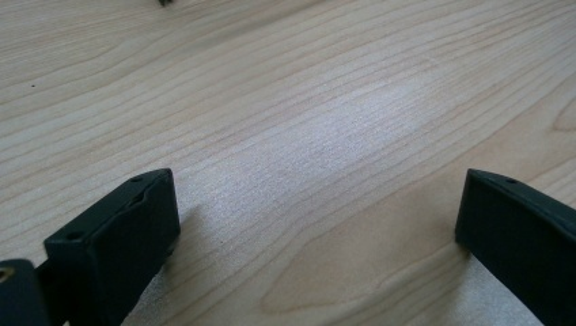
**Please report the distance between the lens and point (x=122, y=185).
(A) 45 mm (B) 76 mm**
(B)

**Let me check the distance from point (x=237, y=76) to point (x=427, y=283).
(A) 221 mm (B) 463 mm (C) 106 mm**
(C)

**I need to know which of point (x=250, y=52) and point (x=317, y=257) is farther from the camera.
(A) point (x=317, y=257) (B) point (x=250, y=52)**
(B)

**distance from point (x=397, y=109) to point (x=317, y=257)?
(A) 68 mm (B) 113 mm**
(A)

